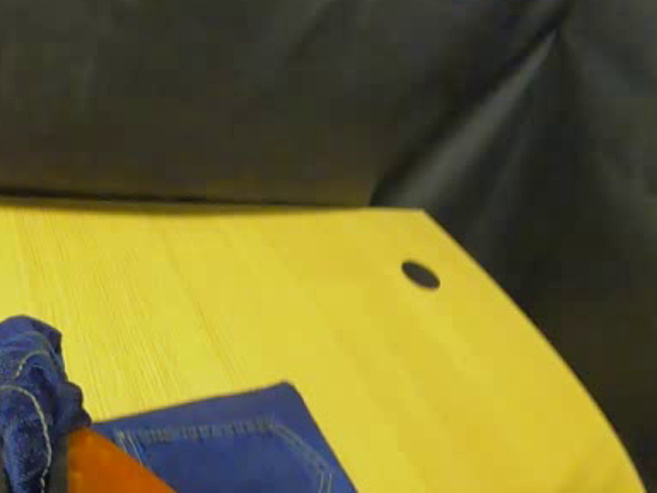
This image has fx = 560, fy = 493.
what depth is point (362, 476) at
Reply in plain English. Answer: The camera is separated from point (362, 476) by 324 mm.
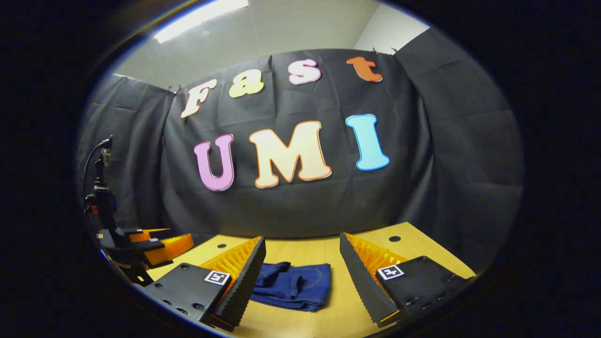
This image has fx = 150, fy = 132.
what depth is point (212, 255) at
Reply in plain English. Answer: The camera is separated from point (212, 255) by 528 mm.
